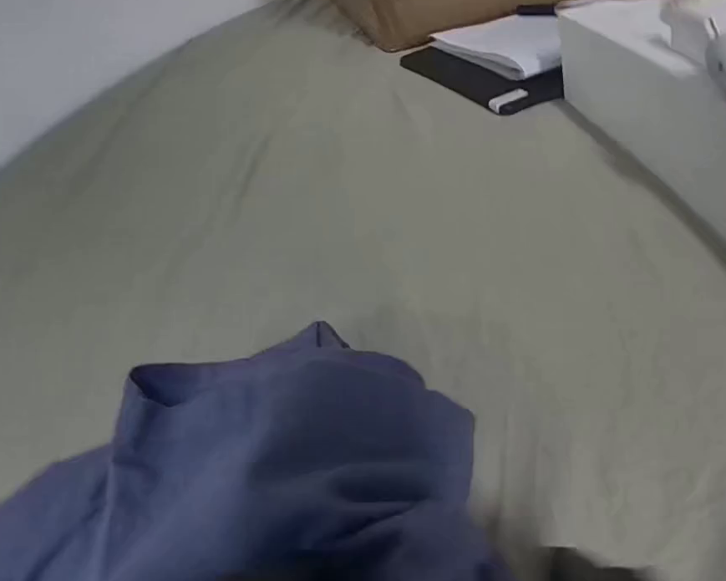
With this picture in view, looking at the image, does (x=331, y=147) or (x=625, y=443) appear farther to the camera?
(x=331, y=147)

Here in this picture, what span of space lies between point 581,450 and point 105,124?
0.752 meters

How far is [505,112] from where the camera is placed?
0.957 ft

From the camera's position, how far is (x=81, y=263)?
1.163ft

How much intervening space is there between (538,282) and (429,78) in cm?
23.6

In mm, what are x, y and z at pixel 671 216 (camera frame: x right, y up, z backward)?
(147, 40, -198)

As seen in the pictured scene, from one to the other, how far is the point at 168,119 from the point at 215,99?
6.6 centimetres

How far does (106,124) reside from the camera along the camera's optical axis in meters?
0.640

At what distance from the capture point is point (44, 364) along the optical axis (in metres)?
0.284

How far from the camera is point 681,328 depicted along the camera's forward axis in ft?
0.526

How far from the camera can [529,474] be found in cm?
14.6

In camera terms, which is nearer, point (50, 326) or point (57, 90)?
point (50, 326)

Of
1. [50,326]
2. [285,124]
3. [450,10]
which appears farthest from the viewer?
[450,10]

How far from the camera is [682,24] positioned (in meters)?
0.173

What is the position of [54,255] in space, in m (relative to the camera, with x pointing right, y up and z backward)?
(-0.288, 0.041, -0.390)

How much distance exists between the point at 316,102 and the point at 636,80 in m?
0.265

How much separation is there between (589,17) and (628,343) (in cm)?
19.9

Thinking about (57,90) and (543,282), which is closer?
(543,282)

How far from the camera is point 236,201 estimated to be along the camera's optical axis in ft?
1.054

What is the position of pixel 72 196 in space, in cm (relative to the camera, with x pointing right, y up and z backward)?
(-33.0, 11.4, -47.7)

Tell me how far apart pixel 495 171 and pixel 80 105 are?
39.84 inches

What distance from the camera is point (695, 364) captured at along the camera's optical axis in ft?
0.487

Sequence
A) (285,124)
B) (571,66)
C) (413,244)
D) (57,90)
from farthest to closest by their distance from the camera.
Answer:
1. (57,90)
2. (285,124)
3. (571,66)
4. (413,244)
